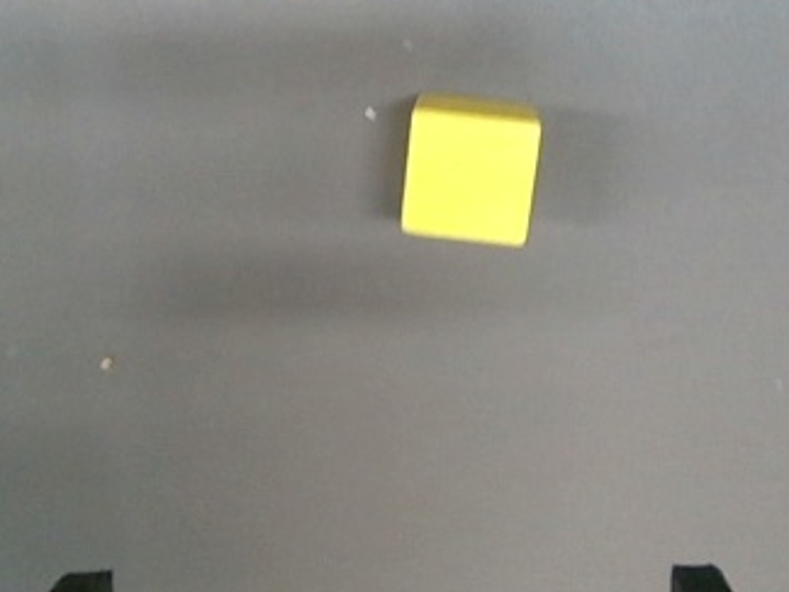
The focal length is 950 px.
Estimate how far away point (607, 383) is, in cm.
44.2
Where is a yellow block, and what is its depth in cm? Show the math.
Location: (468, 188)
Endpoints: (406, 162), (535, 176)
Apparent size = √((535 - 406)² + (176 - 162)²) = 130 px
Physical size ≈ 5.0 cm
Distance from the camera = focal length × physical size / apparent size = 950 × 5.0 / 130 = 36.5 cm
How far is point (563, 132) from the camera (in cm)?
41.0
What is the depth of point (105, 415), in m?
0.453
